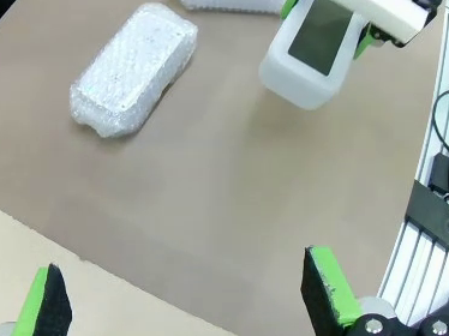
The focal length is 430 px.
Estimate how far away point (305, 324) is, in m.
0.412
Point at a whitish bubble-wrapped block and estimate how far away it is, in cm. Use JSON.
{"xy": [135, 71], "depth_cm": 48.0}
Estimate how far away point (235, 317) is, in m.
0.420
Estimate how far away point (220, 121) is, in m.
0.507
